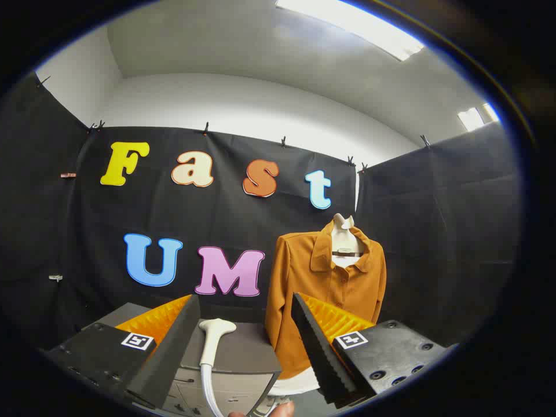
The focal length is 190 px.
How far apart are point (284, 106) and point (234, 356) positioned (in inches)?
69.08

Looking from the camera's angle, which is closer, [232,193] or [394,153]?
[232,193]

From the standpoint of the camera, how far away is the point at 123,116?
2.915 feet

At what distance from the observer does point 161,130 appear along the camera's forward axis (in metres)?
0.921

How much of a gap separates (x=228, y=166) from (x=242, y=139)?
0.230m

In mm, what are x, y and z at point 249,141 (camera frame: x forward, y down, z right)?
(1106, -484, -165)

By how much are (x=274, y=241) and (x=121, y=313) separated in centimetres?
85.9

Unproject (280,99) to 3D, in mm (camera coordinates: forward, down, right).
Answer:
(1372, -1059, 61)

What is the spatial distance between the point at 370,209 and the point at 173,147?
1370 mm

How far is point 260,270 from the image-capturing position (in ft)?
3.220

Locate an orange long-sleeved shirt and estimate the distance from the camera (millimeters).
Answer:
(330, 281), 486 millimeters

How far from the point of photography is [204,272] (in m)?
0.870

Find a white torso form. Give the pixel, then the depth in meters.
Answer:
(342, 230), 0.559 meters

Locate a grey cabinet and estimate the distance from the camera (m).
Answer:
[252, 354], 0.362 m

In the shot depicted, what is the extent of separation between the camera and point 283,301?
442 millimetres

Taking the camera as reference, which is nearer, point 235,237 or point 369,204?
point 235,237

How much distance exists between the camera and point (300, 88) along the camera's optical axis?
157.0cm

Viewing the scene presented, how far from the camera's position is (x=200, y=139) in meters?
1.004

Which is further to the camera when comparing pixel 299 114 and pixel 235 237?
pixel 299 114

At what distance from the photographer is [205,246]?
0.899m
